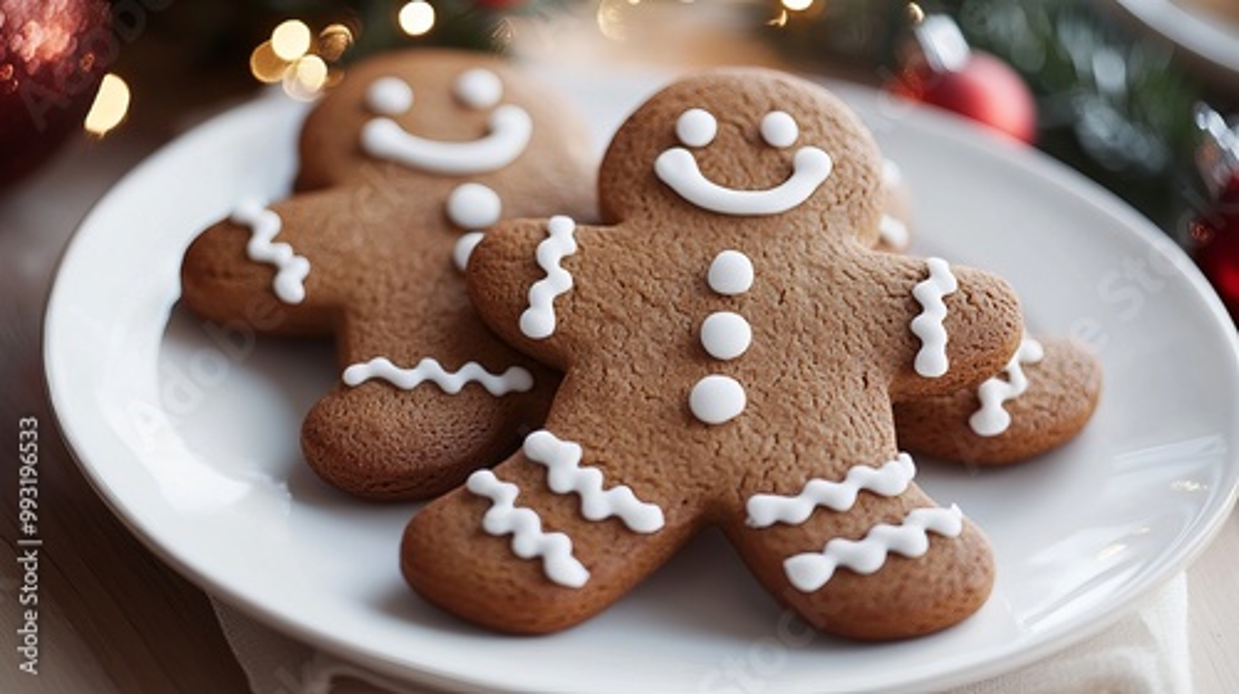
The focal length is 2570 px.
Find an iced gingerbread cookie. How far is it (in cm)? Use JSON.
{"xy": [724, 377], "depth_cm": 41.7}
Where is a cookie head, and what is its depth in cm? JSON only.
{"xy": [434, 122], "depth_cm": 47.9}
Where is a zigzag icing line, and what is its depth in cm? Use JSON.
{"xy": [439, 375], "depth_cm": 43.3}
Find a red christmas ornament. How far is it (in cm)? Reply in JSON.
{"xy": [965, 80], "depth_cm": 54.8}
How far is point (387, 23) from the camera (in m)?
0.55
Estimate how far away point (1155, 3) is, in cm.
55.6
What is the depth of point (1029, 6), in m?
0.57
